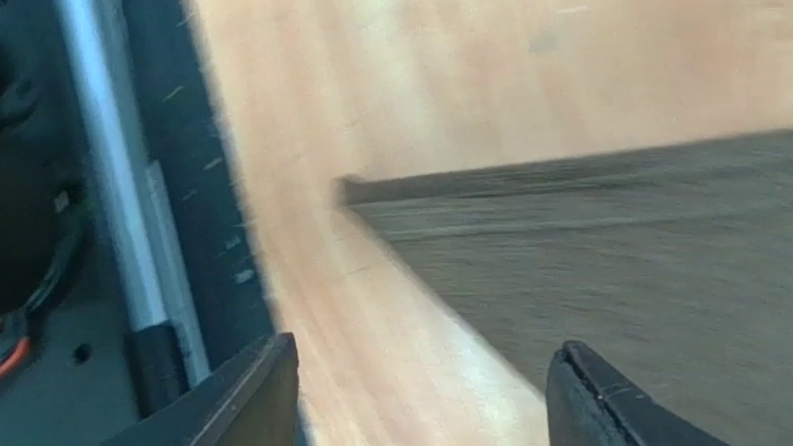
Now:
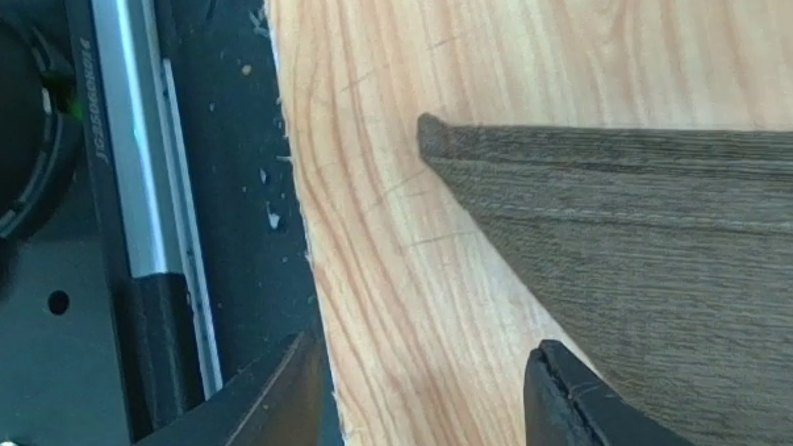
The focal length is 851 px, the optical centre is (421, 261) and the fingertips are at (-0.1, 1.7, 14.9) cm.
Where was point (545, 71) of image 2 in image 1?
[431, 134]
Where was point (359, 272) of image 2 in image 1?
[312, 301]
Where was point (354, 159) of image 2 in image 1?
[298, 218]
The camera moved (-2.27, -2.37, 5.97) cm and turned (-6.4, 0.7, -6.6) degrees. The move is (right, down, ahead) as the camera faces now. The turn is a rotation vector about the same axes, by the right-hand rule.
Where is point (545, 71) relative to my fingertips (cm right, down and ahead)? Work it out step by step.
In image 1: (431, 134)
Lens distortion: small
With the camera's turn undone = (431, 134) rotated by (6.4, -0.7, 6.6) degrees = (441, 36)
Shift in x = 441 − 545 = -104 px
Pixels from centre = 441 − 421 = 20 px
Depth = (focal length × move right − pixels from centre × move ahead) ÷ shift = (851 × (-2.27) − 20 × 5.97) ÷ (-104) = (-1931.77 − 119.4) ÷ (-104) = -2051.17 ÷ (-104) = 19.7 cm
Right of the camera = (x − centre x) × depth ÷ focal length = (545 − 421) × 19.7 ÷ 851 = 2.9 cm
Down from the camera = (y − centre y) × depth ÷ focal length = (71 − 261) × 19.7 ÷ 851 = -4.4 cm
From the fingertips = (right, down, depth) − fingertips = (2.9, -4.4, 19.7) − (-0.1, 1.7, 14.9) = (3.0, -6.1, 4.8) cm
Between the fingers? no
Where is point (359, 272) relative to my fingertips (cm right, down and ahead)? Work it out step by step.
In image 1: (312, 301)
Lens distortion: small
With the camera's turn undone = (312, 301) rotated by (6.4, -0.7, 6.6) degrees = (303, 193)
Shift in y = 193 − 272 = -79 px
Pixels from centre = 193 − 261 = -68 px
Depth = (focal length × move down − pixels from centre × move ahead) ÷ shift = (851 × (-2.37) − (-68) × 5.97) ÷ (-79) = (-2016.87 − (-405.96)) ÷ (-79) = -1610.91 ÷ (-79) = 20.4 cm
Right of the camera = (x − centre x) × depth ÷ focal length = (359 − 421) × 20.4 ÷ 851 = -1.5 cm
Down from the camera = (y − centre y) × depth ÷ focal length = (272 − 261) × 20.4 ÷ 851 = 0.3 cm
From the fingertips = (right, down, depth) − fingertips = (-1.5, 0.3, 20.4) − (-0.1, 1.7, 14.9) = (-1.4, -1.4, 5.5) cm
Between the fingers? no
